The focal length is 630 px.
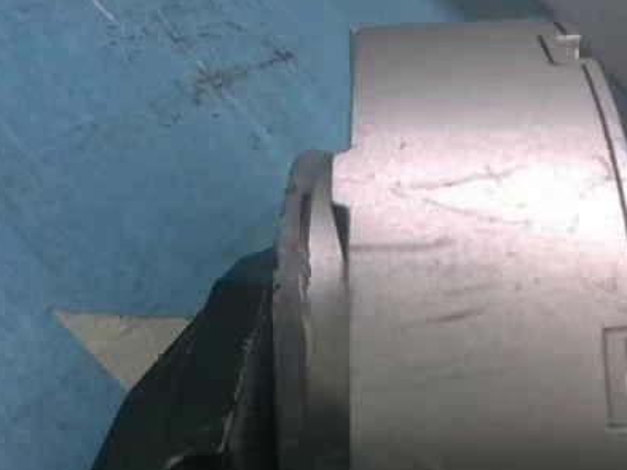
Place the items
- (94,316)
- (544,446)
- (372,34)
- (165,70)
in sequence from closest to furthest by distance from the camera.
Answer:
(544,446) < (372,34) < (94,316) < (165,70)

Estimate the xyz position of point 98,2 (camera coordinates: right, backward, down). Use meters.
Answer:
(-0.061, -0.182, -0.067)

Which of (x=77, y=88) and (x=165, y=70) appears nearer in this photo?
(x=77, y=88)

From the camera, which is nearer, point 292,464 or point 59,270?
point 292,464

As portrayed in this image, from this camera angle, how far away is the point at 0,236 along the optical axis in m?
0.12

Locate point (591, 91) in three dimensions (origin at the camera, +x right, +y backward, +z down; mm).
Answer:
(36, -77, -18)

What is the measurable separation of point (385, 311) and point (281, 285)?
0.50 inches

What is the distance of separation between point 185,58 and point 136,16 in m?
0.02

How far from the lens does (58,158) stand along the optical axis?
0.14 metres

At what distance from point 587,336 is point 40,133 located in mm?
122

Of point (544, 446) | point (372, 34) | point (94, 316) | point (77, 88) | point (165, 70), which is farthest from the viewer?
point (165, 70)

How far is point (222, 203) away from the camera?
0.16 meters

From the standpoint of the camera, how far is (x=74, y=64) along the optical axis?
0.16 meters

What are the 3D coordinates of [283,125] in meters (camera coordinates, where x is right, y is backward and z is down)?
(-0.009, -0.195, -0.034)

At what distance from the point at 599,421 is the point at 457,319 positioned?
1.7 cm

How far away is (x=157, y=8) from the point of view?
19.6 cm

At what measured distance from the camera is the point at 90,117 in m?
0.15

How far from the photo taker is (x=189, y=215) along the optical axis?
151 millimetres

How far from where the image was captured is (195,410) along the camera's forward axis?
65mm

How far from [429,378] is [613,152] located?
0.04 meters

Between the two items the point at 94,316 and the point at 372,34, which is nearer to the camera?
the point at 372,34

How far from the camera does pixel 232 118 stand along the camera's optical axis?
0.18 m

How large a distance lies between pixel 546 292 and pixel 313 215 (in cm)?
2.7
